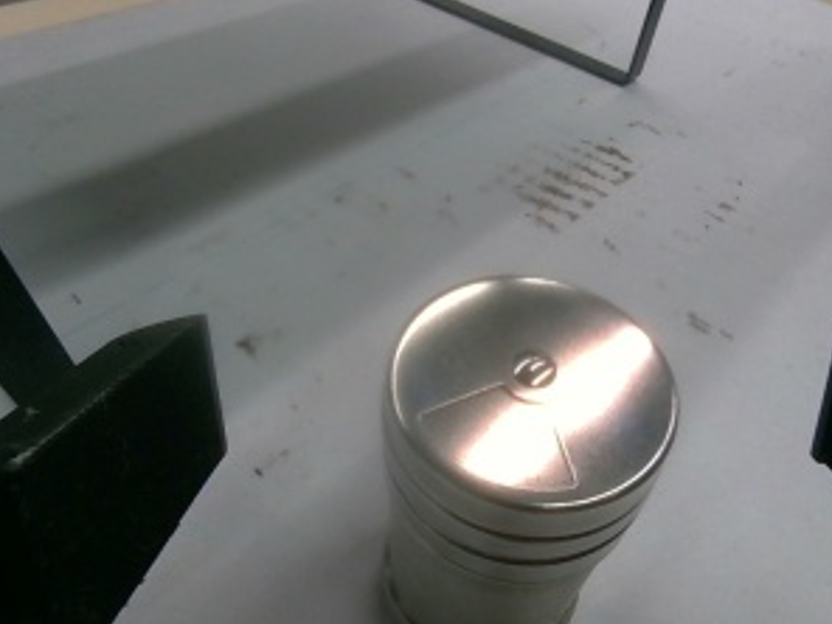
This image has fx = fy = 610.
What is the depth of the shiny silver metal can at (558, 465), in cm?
7.9
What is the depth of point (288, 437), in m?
0.163
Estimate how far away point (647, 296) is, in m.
0.213
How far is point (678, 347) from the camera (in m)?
0.198
